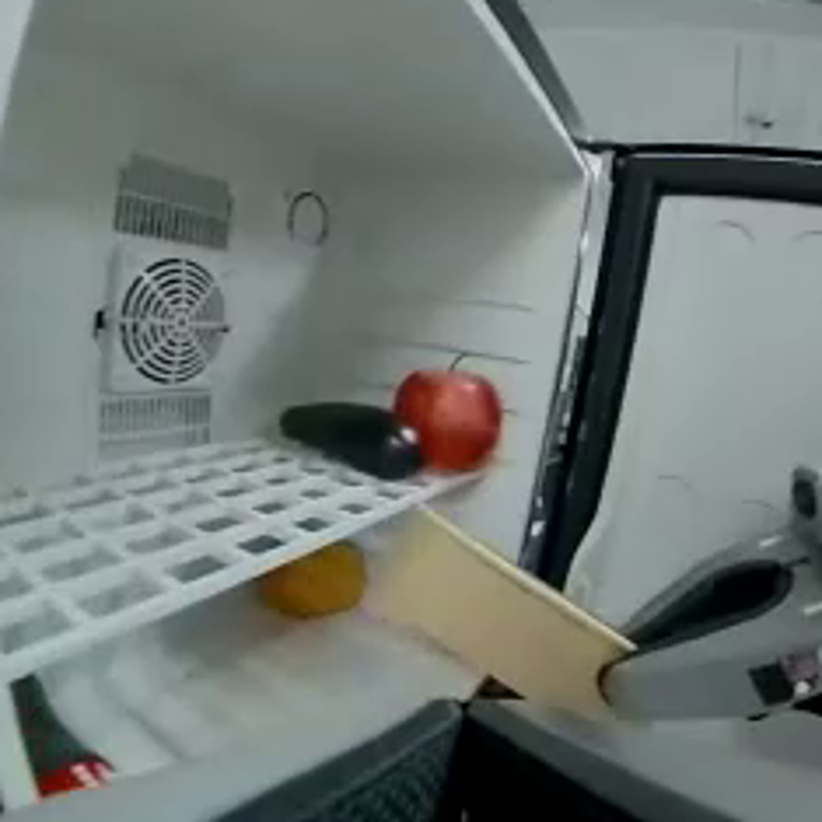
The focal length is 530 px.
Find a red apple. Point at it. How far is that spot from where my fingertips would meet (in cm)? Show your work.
Where the fingertips would meet: at (495, 688), depth ≈ 11.0 cm
Red apple: at (449, 407), depth ≈ 35.1 cm
Forward = object depth − fingertip depth = 35.1 − 11.0 = 24.1 cm
Right of the fingertips ≈ -1.5 cm
Down from the fingertips ≈ -7.9 cm
Distance = √(forward² + right² + down²) = √(24.1² + (-1.5)² + (-7.9)²) = 25.4 cm
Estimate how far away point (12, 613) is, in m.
0.133
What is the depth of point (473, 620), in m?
0.222
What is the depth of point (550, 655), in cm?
21.9
